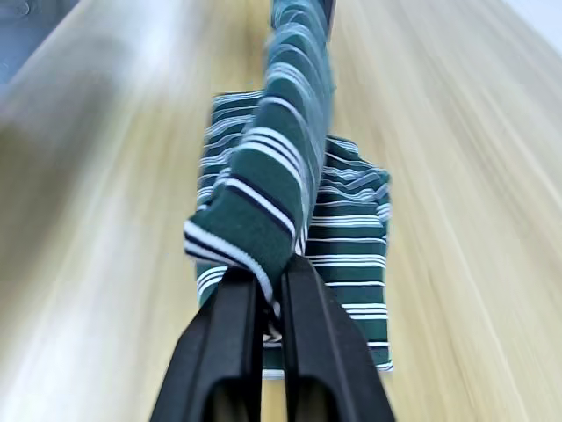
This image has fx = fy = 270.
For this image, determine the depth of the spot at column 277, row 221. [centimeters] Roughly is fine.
8 centimeters.
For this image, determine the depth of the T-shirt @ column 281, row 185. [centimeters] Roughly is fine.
9 centimeters.
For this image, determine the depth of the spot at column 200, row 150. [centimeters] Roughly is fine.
24 centimeters.
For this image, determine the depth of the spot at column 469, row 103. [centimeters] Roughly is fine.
39 centimeters.
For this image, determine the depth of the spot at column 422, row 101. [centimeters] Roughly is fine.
37 centimeters.
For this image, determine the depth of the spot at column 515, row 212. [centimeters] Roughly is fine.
29 centimeters.
